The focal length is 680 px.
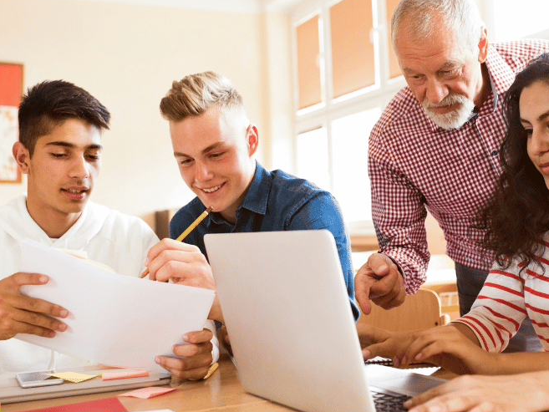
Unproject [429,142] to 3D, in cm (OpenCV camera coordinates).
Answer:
(44, -18, 190)

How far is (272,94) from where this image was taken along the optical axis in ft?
19.1

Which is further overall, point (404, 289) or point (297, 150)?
point (297, 150)

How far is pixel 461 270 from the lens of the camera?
2.07 metres

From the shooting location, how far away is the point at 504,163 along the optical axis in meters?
1.42

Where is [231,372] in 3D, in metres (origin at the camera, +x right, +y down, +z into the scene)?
(-0.08, 0.32, 1.31)

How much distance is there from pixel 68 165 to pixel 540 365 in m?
1.23

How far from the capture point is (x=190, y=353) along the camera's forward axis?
1.16m

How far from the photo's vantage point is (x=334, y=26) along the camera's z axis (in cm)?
527

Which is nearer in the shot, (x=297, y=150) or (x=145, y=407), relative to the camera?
(x=145, y=407)

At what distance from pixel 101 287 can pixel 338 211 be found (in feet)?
2.63

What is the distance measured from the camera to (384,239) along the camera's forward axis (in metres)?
2.01

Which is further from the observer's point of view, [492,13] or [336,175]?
[336,175]

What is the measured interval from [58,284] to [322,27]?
15.5ft

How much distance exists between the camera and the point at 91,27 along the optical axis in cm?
530

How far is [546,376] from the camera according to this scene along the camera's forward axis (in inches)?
35.4

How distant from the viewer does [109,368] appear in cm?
138

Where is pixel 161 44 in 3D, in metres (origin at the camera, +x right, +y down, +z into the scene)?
(-0.91, -1.31, 5.51)

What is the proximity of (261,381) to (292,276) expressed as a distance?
27 cm

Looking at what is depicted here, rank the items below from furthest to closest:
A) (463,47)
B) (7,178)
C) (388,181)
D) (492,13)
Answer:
1. (7,178)
2. (492,13)
3. (388,181)
4. (463,47)

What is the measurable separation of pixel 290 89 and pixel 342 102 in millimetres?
812

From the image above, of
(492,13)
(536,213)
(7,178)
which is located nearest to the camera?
(536,213)

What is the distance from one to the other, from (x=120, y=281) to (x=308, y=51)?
16.0ft
